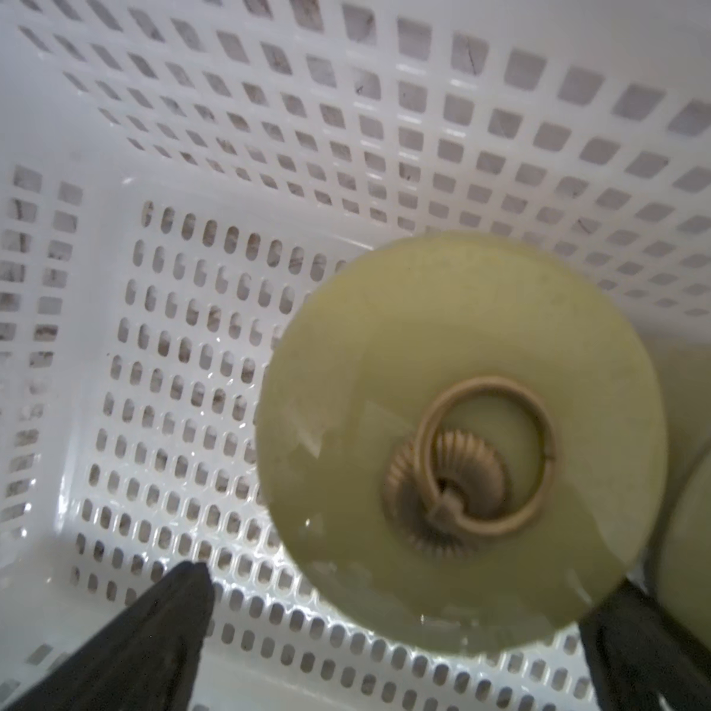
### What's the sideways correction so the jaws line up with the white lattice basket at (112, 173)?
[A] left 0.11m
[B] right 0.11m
[A] left 0.11m

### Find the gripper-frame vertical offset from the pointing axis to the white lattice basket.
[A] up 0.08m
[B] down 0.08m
[A] up 0.08m

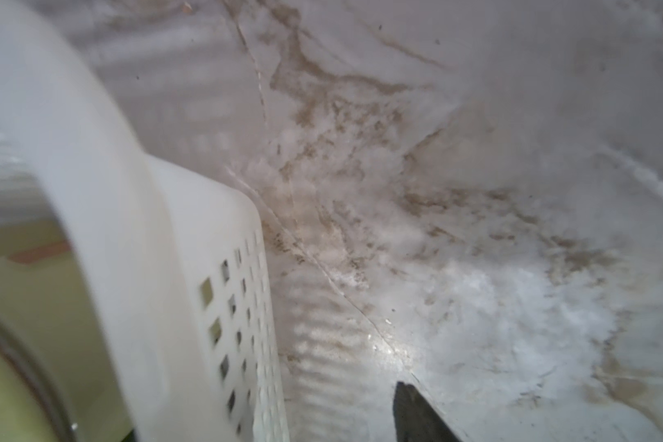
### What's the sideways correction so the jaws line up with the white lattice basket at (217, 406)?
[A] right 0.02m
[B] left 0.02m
[B] left 0.02m

